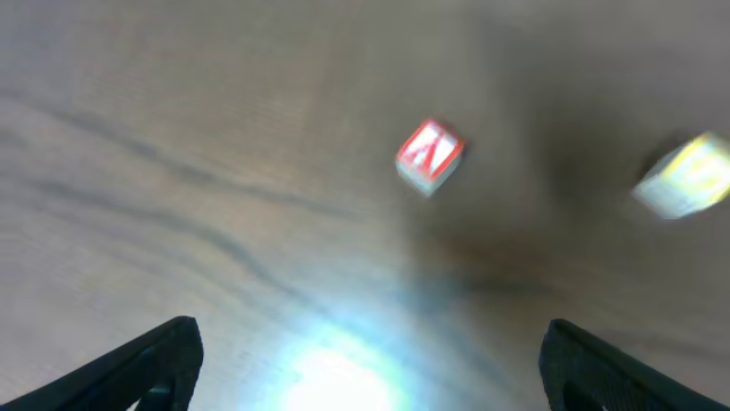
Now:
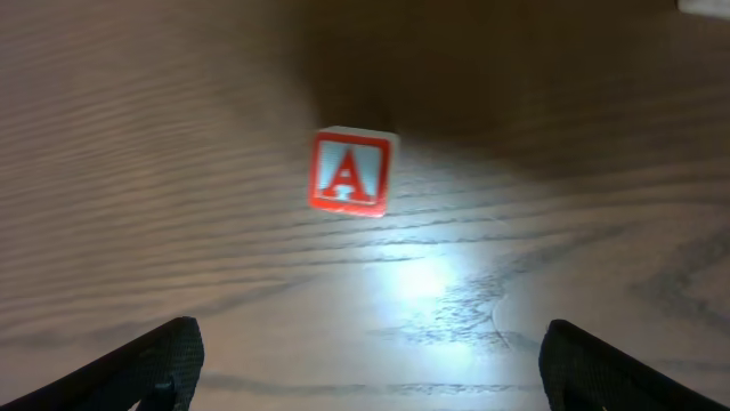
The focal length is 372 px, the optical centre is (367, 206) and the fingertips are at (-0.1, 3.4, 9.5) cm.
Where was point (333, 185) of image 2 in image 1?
[418, 152]
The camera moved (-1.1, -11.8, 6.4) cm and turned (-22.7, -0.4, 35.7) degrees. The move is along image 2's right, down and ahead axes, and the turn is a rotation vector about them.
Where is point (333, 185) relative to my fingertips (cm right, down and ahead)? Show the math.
Match in image 1: (418, 152)
Lens distortion: small
Without the rotation = (418, 152) rotated by (22.7, 0.4, -35.7) degrees = (331, -32)
Shift in y = -32 - 185 = -217 px
Pixels from centre = -32 - 206 = -238 px
Depth = (focal length * move down - pixels from centre * move ahead) / shift = (372 * (-11.8) - (-238) * 6.4) / (-217) = (-4389.6 - (-1523.2)) / (-217) = -2866.4 / (-217) = 13.2 cm
Right of the camera = (x - centre x) * depth / focal length = (333 - 367) * 13.2 / 372 = -1.2 cm
Down from the camera = (y - centre y) * depth / focal length = (185 - 206) * 13.2 / 372 = -0.7 cm
From the fingertips = (right, down, depth) - fingertips = (-1.2, -0.7, 13.2) - (-0.1, 3.4, 9.5) = (-1.1, -4.1, 3.7) cm
Between the fingers? no
